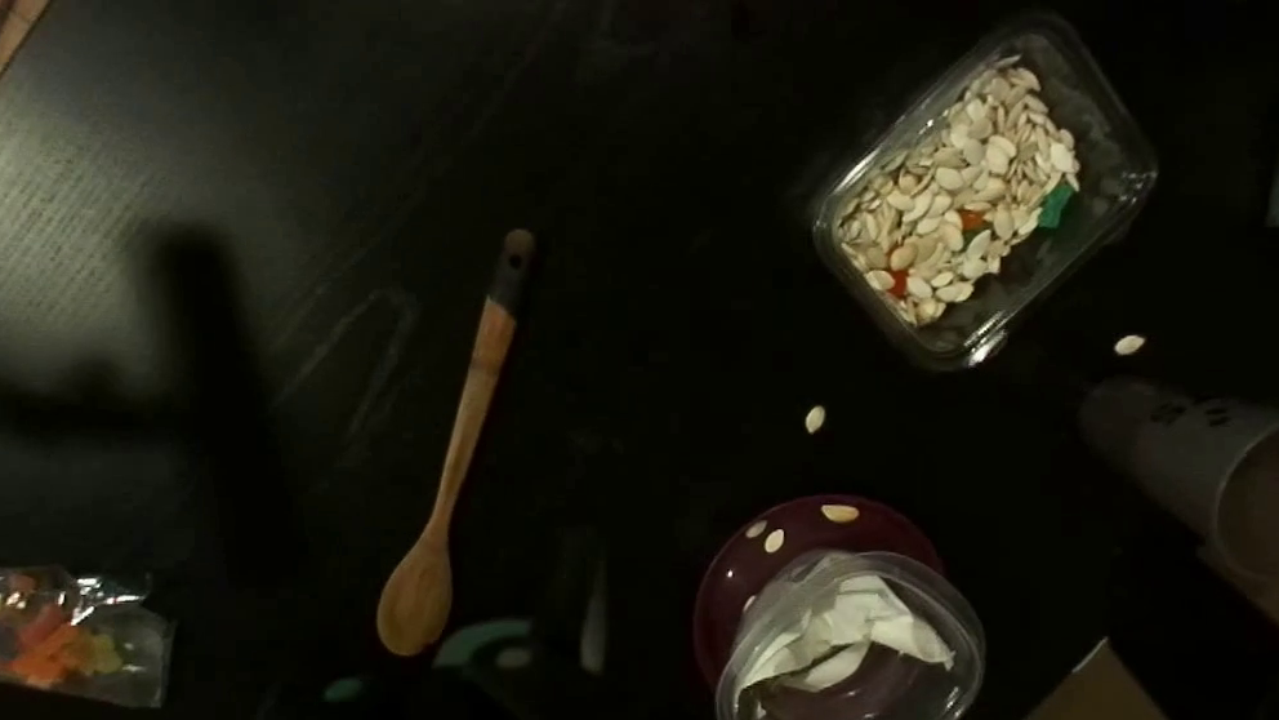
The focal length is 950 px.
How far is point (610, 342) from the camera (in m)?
0.611
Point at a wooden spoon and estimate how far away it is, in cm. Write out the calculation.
Location: (414, 604)
Edge pixels: (402, 654), (506, 236)
Size in pixels = sqrt((506 - 402)**2 + (654 - 236)**2) = 431 px
Real size ~ 29.5 cm
Distance from the camera = focal length * real size / size in pixels = 950 * 29.5 / 431 = 65.0 cm
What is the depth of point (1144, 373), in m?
0.667
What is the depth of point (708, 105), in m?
0.572
